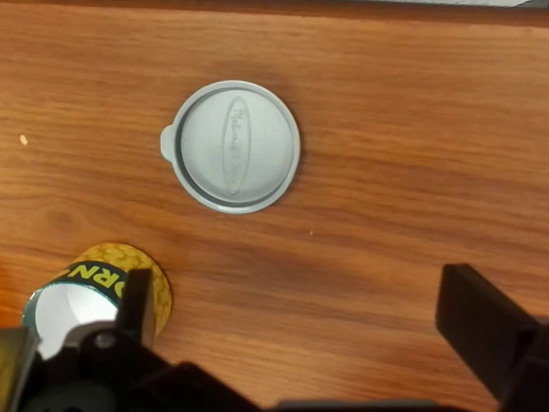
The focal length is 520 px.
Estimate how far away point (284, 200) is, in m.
0.27
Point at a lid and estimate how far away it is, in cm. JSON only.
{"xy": [230, 138], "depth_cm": 26.1}
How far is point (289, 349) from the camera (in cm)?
29.1
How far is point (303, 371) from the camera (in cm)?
29.2
